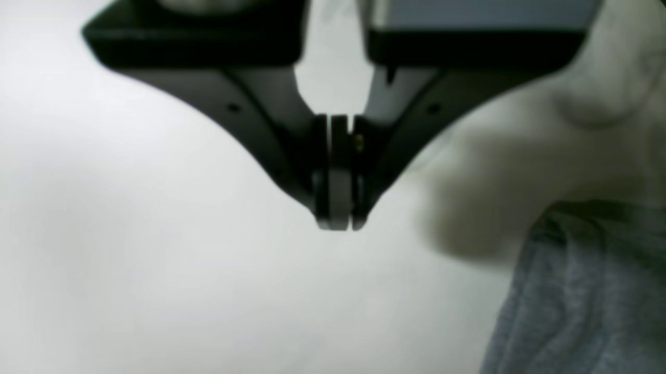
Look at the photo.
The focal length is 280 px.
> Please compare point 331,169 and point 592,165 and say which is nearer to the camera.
Point 331,169.
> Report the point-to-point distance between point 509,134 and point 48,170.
305 mm.
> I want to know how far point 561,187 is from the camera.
187 mm.
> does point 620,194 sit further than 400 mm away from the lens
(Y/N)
N.
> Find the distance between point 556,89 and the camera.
186 mm.
